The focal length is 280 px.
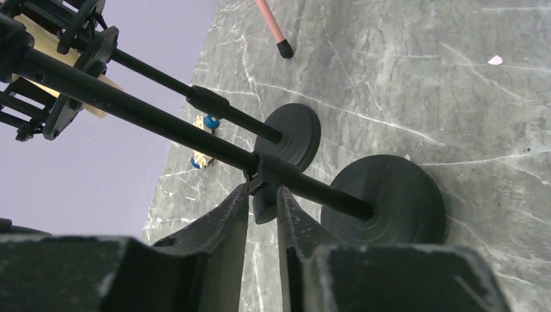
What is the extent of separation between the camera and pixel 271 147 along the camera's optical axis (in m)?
0.378

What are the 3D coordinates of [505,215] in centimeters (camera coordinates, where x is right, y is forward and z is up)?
(16.5, 19.8, -4.1)

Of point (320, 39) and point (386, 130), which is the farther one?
point (320, 39)

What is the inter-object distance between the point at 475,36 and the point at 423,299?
0.995ft

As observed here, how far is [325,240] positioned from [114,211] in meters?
0.656

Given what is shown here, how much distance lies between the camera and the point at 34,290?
1.22 inches

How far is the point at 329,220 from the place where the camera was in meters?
0.268

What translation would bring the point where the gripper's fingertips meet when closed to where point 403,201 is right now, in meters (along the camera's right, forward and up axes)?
(0.113, 0.084, -0.019)

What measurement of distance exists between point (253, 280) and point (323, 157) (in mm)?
177

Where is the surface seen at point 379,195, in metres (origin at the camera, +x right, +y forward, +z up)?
(0.093, 0.248, -0.033)

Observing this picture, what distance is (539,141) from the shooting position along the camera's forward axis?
0.648 feet

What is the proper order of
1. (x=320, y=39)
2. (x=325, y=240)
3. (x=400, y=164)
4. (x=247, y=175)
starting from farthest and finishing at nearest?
(x=320, y=39) → (x=400, y=164) → (x=247, y=175) → (x=325, y=240)

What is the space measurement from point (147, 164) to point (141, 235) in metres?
0.165

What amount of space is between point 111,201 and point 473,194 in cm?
64.9

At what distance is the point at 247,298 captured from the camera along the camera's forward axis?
34.9 cm

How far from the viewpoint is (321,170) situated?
0.329m

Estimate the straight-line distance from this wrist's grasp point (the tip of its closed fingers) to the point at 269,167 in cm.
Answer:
2.2

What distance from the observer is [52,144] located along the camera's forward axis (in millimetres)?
541

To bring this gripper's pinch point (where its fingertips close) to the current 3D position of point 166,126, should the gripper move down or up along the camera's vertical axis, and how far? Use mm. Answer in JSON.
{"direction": "up", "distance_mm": 33}

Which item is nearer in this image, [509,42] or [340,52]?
[509,42]

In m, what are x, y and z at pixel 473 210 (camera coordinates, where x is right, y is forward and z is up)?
(0.152, 0.212, -0.041)

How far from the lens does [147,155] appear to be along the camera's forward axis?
657 mm

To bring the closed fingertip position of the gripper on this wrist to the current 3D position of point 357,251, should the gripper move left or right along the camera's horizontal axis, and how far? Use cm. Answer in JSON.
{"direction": "right", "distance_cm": 1.6}

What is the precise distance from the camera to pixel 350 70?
34.5 cm

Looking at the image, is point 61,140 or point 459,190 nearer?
point 459,190

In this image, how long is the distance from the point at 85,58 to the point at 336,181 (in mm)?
230

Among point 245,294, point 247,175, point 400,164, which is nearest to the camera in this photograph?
point 247,175
